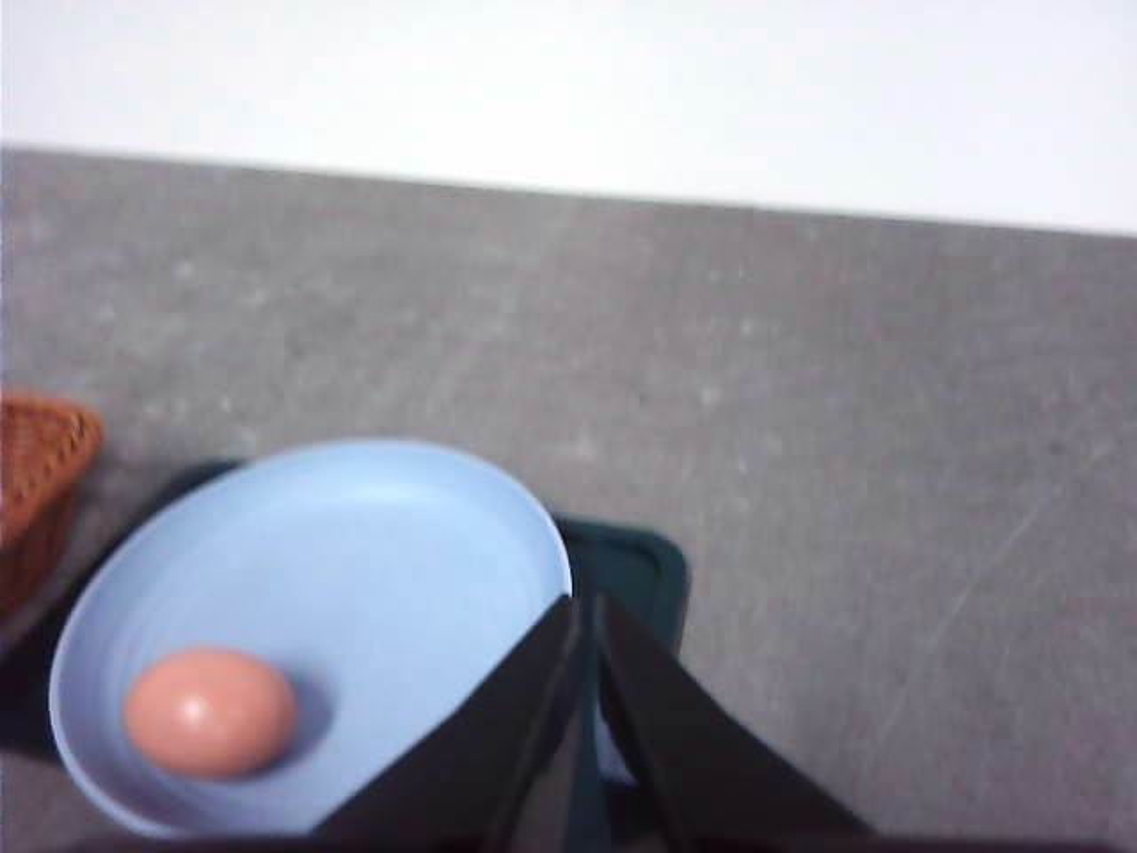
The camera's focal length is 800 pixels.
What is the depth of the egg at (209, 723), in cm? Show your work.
Actual size ≈ 4.4 cm
Opposite edges: (209, 647), (209, 779)
Size in pixels = 779 - 647 = 132 px
Distance from the camera = focal length * actual size / size in pixels = 800 * 4.4 / 132 = 26.7 cm
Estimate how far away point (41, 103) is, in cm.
80.0
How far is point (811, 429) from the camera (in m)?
0.461
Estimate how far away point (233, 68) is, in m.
0.732
